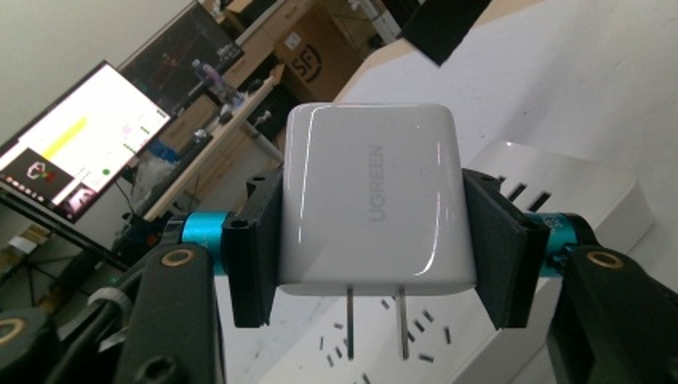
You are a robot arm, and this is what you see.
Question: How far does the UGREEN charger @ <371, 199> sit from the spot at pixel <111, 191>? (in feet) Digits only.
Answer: 10.0

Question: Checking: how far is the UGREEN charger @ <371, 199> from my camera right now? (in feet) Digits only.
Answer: 0.3

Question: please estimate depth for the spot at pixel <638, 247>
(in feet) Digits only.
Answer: 0.5

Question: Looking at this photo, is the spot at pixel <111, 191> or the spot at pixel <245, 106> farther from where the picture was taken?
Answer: spot at pixel <111, 191>

